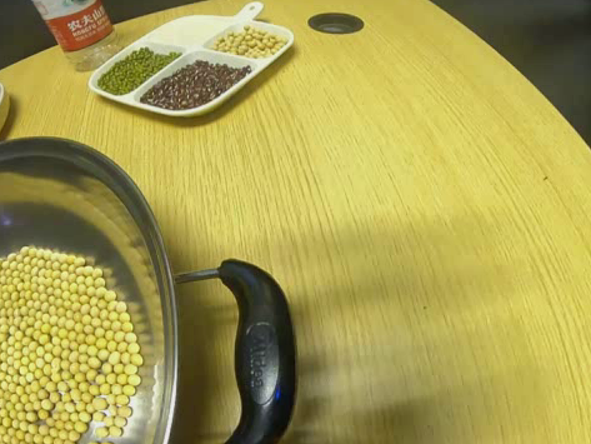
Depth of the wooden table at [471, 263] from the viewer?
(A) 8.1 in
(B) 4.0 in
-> (A)
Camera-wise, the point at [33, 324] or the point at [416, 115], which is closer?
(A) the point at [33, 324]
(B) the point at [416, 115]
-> (A)
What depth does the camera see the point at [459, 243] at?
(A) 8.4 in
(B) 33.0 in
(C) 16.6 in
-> (A)
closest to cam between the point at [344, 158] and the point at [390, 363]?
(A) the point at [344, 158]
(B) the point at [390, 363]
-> (B)
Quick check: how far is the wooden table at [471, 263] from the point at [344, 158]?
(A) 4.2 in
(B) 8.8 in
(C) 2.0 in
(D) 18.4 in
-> (A)
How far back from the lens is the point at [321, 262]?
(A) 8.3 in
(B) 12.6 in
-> (A)
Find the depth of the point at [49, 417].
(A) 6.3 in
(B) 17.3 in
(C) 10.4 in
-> (A)
